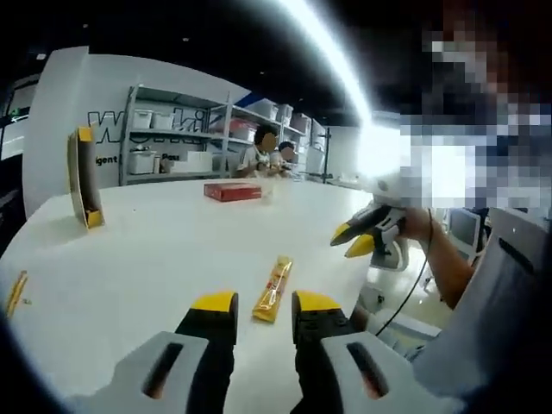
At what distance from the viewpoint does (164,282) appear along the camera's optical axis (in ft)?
0.741

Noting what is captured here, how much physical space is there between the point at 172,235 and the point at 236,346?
0.320 metres

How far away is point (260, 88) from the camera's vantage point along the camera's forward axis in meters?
3.413

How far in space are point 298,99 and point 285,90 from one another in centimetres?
50.5

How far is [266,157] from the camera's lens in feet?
6.177

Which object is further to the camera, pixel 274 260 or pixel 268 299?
pixel 274 260

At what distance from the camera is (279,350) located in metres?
0.150

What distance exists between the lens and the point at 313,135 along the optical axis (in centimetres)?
215.3

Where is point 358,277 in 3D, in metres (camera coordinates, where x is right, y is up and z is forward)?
(0.157, -0.123, 0.292)

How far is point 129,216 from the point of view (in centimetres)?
44.8

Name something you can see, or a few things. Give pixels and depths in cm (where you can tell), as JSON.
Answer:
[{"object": "tall yellow box", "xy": [84, 178]}, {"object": "white table", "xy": [155, 250], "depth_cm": 30.6}, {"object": "coffee pouch", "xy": [272, 289], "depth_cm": 24.1}, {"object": "flat red box", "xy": [233, 191], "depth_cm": 71.8}]

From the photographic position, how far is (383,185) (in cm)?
27.8

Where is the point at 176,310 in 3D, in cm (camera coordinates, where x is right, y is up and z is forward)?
(-12.0, -12.5, 18.2)

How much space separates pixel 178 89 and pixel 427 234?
3.229m

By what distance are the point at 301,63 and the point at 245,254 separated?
3359 millimetres

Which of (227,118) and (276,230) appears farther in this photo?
(227,118)

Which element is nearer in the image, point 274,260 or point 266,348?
point 266,348

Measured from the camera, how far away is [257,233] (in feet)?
1.488
